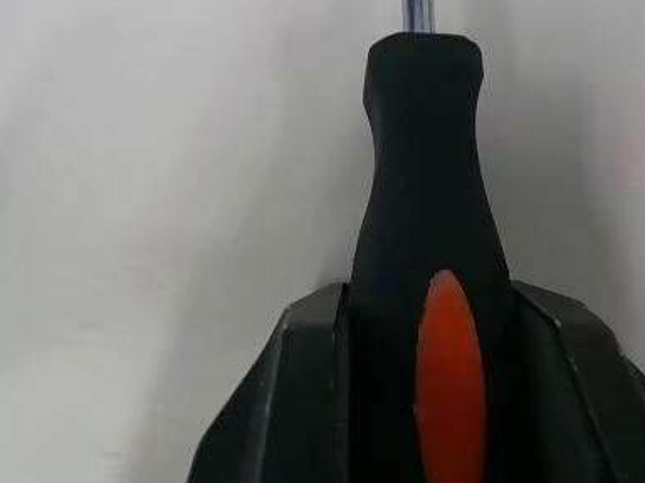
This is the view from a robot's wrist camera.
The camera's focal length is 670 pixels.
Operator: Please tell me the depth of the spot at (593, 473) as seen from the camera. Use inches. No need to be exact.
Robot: 2 inches.
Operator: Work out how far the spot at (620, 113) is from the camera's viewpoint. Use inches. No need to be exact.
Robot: 4 inches.
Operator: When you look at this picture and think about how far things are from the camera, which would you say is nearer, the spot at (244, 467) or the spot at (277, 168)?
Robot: The spot at (244, 467).
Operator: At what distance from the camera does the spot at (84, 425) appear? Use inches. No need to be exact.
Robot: 4 inches.
